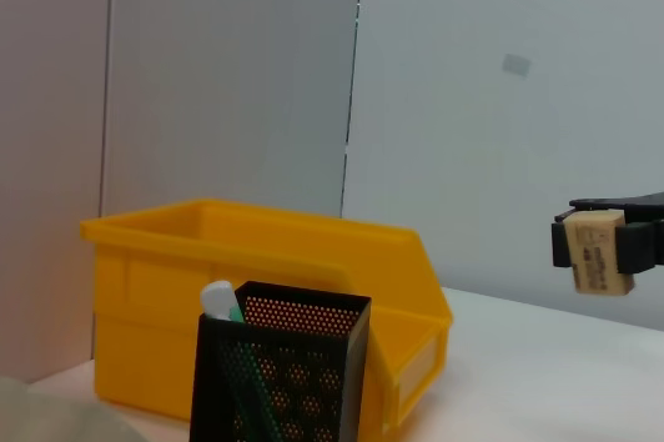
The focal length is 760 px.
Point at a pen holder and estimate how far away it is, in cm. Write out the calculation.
Pixel: (278, 376)
Edges: (194, 370), (362, 384)
Span in the image = √((362 - 194)² + (384 - 370)²) = 169 px
Actual span ≈ 8.5 cm
Distance = focal length · actual span / span in the image = 760 · 8.5 / 169 = 38.2 cm
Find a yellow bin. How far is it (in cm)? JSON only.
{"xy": [162, 254], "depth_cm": 47.1}
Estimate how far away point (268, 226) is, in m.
0.587
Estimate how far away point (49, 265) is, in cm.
53.0
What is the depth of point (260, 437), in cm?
35.8
